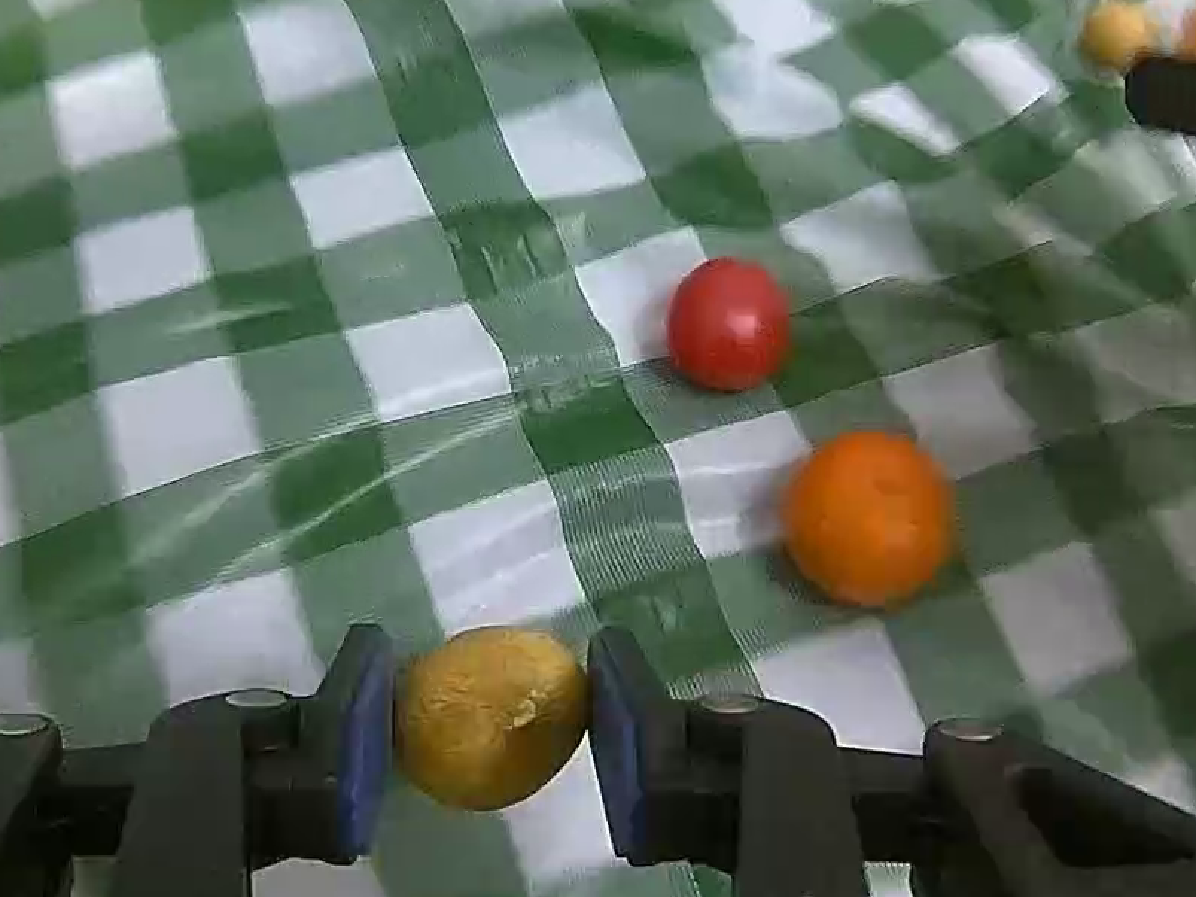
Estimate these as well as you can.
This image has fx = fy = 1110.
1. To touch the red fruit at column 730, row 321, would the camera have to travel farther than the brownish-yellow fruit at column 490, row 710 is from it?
yes
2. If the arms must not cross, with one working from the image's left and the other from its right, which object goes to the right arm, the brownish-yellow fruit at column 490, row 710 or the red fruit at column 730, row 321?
the red fruit
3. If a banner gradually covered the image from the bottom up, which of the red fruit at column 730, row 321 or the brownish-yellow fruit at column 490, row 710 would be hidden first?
the brownish-yellow fruit
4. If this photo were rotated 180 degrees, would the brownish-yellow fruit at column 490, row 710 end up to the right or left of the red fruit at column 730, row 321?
right
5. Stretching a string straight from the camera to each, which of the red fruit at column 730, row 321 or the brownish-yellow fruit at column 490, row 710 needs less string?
the brownish-yellow fruit
